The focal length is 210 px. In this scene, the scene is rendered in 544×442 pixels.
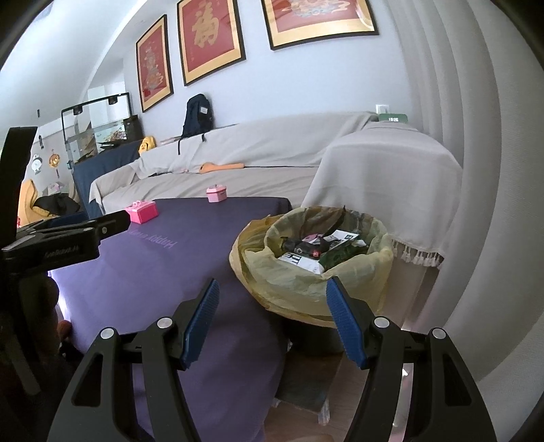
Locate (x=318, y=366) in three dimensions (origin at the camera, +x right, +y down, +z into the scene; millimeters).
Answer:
(97, 296, 376)

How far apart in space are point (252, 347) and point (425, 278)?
0.44 metres

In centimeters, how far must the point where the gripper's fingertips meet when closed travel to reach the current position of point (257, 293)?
17.1

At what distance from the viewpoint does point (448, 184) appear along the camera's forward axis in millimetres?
285

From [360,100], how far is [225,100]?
39.11 inches

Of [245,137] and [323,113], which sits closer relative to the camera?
[323,113]

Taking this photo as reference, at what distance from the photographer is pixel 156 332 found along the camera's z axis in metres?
0.07

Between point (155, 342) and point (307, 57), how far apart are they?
1.46 meters

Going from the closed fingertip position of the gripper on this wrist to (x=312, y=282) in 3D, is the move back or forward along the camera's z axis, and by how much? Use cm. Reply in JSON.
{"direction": "forward", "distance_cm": 13.1}

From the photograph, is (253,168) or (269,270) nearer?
(269,270)

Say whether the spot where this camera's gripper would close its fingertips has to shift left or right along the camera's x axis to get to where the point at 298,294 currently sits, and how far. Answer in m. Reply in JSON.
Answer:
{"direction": "right", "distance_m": 0.032}

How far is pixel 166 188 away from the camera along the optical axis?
1132mm

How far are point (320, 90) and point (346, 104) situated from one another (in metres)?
0.18

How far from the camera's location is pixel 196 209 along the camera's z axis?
0.57 m

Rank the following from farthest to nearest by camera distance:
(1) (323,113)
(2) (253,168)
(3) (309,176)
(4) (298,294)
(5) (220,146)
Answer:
(5) (220,146) > (2) (253,168) > (1) (323,113) > (3) (309,176) > (4) (298,294)

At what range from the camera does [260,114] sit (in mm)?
1312

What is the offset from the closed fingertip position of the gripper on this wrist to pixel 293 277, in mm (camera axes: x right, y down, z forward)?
(25, 26, 137)

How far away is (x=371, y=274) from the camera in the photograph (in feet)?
0.84

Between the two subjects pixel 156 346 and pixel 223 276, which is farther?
pixel 223 276

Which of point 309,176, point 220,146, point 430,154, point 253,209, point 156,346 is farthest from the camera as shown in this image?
point 220,146

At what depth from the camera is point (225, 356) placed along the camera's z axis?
22.6 cm

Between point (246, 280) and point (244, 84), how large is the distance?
4.866ft

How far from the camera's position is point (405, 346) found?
0.206ft

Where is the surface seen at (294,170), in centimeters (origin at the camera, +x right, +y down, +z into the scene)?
(10.0, -26.9, 93.7)

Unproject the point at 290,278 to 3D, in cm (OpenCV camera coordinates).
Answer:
(2.3, 6.4, 26.7)

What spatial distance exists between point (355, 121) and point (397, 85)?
16.74 inches

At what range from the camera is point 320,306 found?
256mm
